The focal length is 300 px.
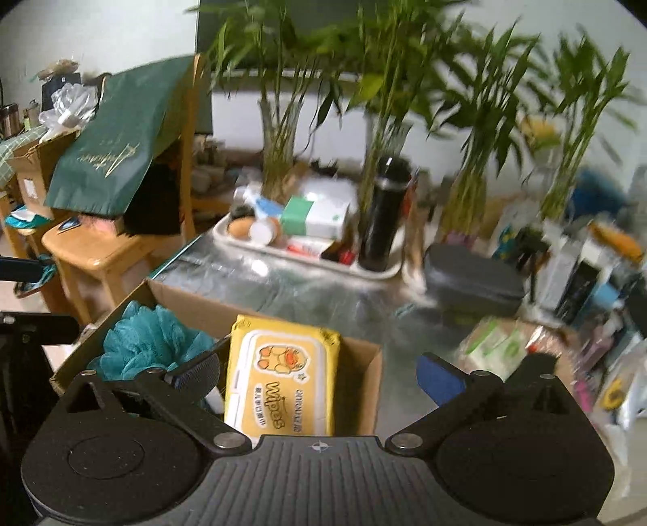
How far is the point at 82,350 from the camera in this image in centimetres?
20.9

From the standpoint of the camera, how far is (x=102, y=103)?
0.738 meters

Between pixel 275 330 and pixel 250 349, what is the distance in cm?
2.8

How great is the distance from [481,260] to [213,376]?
23.01 inches

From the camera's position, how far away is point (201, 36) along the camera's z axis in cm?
90.7

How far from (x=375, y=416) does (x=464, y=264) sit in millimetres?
433

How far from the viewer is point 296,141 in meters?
1.193

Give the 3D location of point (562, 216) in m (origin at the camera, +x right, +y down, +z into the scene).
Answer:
(0.603, -0.160, 0.561)

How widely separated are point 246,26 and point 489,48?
0.494 meters

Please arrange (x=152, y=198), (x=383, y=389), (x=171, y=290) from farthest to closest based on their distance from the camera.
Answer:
(x=152, y=198) → (x=383, y=389) → (x=171, y=290)

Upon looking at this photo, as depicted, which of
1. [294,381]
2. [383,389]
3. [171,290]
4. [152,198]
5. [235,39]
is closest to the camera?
[294,381]

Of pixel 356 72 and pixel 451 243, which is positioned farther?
pixel 451 243

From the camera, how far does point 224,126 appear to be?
1215 millimetres

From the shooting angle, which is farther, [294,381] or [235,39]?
[235,39]

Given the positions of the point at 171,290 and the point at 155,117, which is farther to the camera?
the point at 155,117

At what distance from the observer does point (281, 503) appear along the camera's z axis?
1.55 inches

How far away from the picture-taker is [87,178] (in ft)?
2.132

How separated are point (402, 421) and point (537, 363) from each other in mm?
242

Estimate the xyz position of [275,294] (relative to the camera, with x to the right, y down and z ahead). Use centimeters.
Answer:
(-7.9, 2.5, 54.5)

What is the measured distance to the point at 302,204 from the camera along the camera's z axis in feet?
2.087

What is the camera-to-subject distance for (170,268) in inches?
22.51

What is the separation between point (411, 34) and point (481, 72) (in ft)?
0.625

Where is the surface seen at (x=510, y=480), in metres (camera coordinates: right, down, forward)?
(0.035, 0.037, 0.038)
